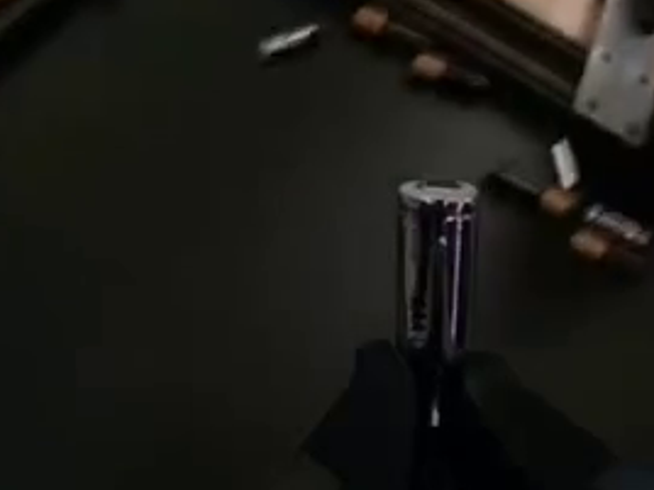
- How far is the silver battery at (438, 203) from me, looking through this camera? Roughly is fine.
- approximately 10 cm
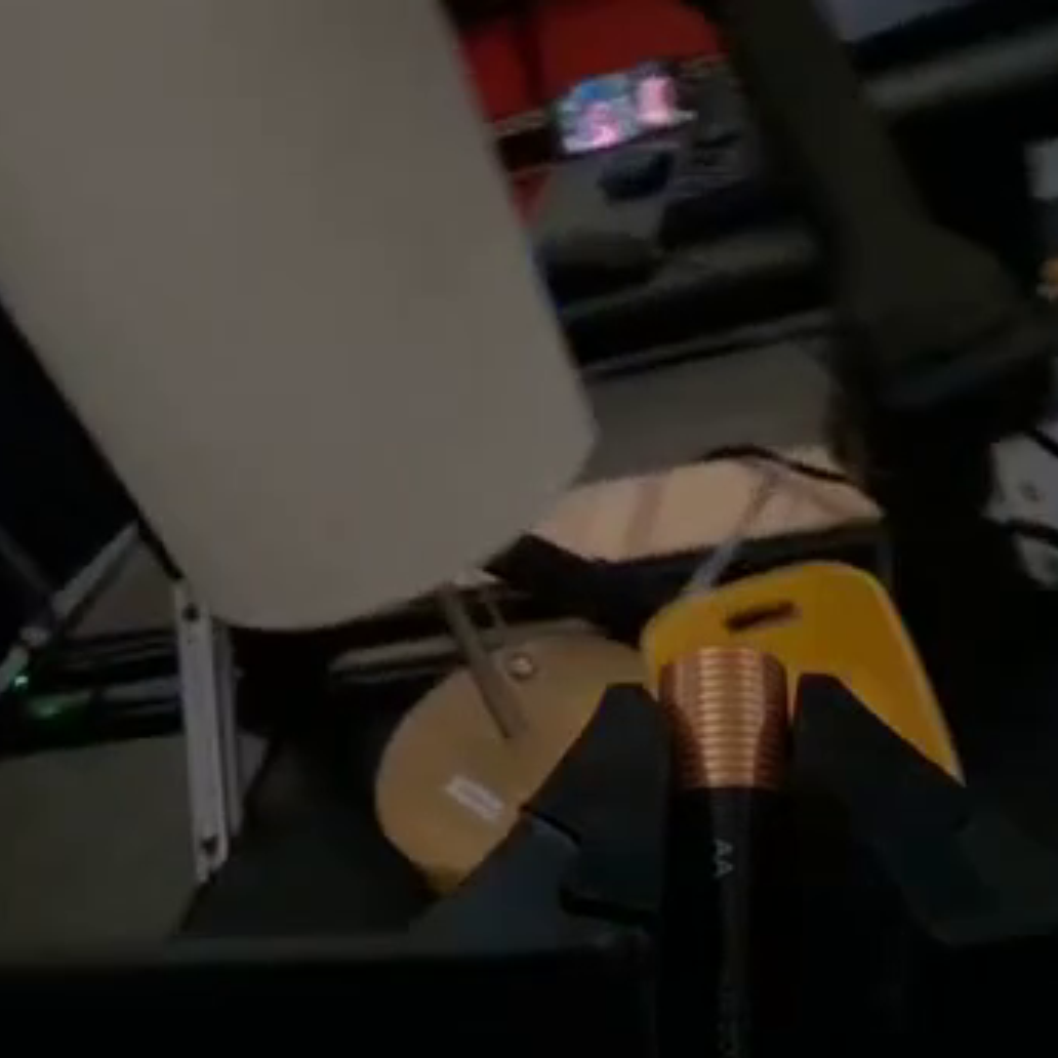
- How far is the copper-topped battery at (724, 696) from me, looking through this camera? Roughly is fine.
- approximately 10 cm
